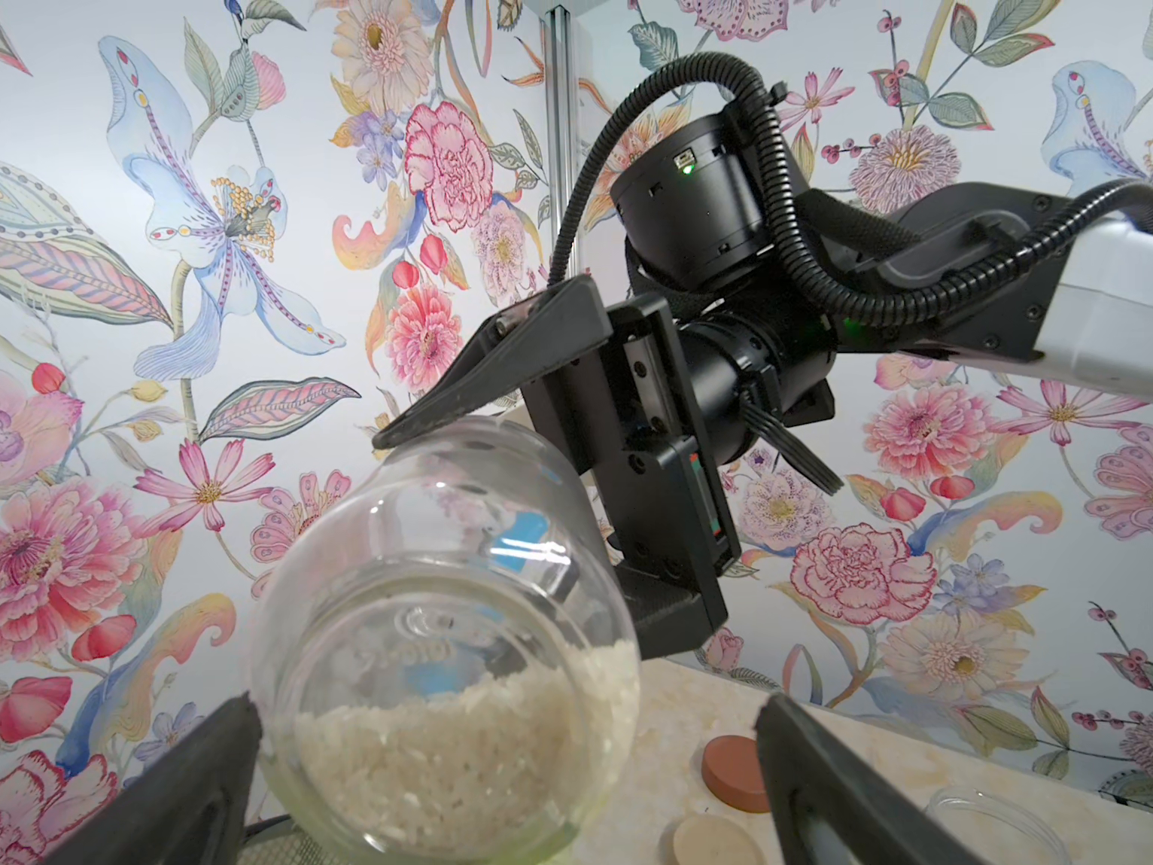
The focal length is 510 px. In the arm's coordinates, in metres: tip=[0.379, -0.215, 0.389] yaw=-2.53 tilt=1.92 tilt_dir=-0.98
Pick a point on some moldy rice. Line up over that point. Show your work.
Moldy rice: at (457, 759)
Going straight down, the gripper lands at: (510, 730)
Offset right in the image ~ -0.010 m
Offset up in the image ~ 0.000 m
Image right, in the arm's axes = (cos(yaw), sin(yaw)) = (cos(-2.53), sin(-2.53)) = (-0.819, -0.574)
Image up, in the arm's axes = (-sin(yaw), cos(yaw)) = (0.574, -0.819)
Move = offset right * image right + offset up * image up = -0.010 * (-0.819, -0.574) + 0.000 * (0.574, -0.819) = (0.008, 0.006) m
New position = tip + move = (0.379, -0.215) + (0.008, 0.006) = (0.387, -0.209) m
Length of the move = sqrt(0.008**2 + 0.006**2) = 0.010 m
Lined up before the move (within 0.02 m)? 0.010 < 0.02, so yes
